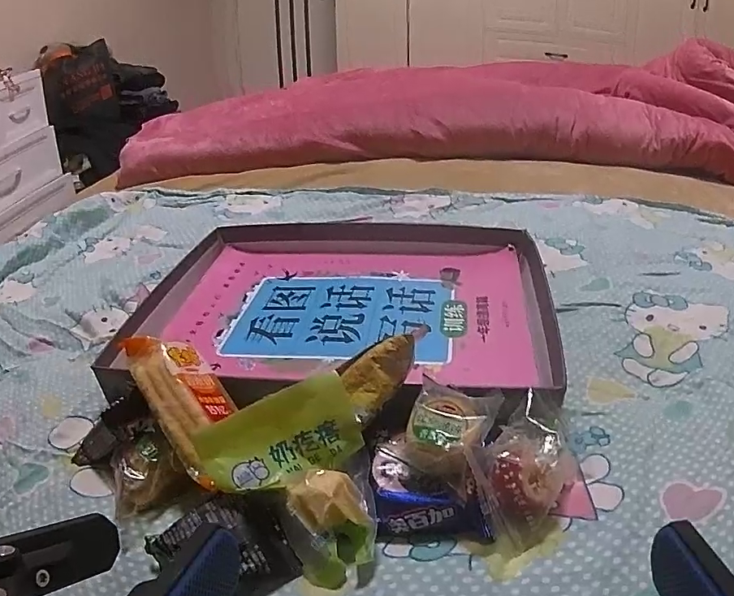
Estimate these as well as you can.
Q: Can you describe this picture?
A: A pile of wrapped snacks sits in front of a shallow dark box holding a pink book with Chinese writing, all on a bed with a Hello Kitty sheet and a pink quilt behind.
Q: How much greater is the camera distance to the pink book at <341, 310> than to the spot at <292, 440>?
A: 156 millimetres
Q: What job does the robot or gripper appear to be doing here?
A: Probably sorting or picking up snacks
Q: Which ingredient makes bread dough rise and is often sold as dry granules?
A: Yeast
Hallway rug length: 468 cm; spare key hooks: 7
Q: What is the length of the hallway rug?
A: The hallway rug is 468 cm long.
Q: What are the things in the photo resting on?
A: A bed with a light blue patterned sheet
